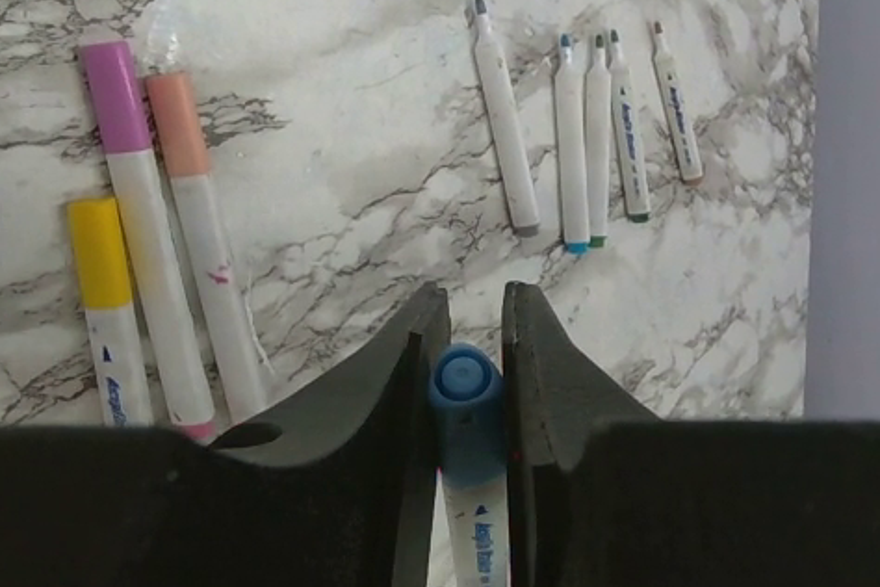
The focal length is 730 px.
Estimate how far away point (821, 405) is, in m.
0.734
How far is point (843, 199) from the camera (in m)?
0.688
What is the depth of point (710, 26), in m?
0.490
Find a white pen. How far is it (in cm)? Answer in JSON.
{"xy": [663, 64], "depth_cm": 43.6}
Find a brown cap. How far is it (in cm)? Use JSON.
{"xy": [173, 101], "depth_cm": 21.1}
